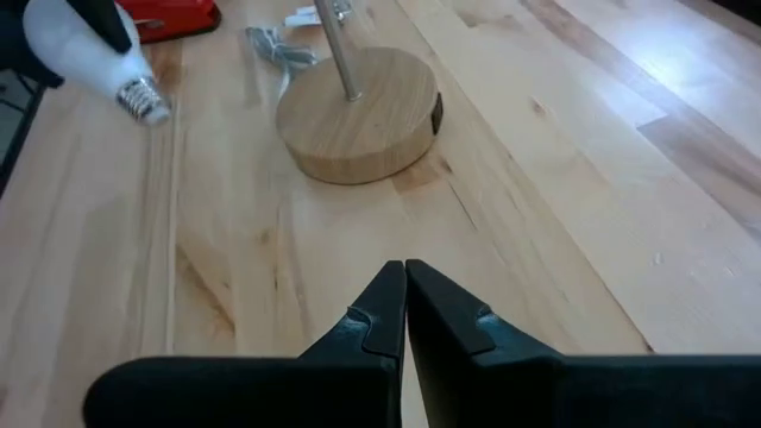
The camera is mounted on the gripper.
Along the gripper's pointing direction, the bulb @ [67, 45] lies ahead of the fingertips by 146 mm.
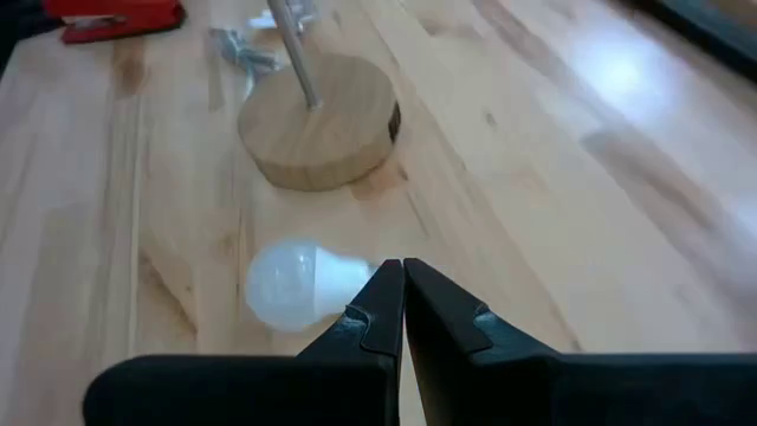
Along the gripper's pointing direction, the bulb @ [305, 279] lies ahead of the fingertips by 105 mm.
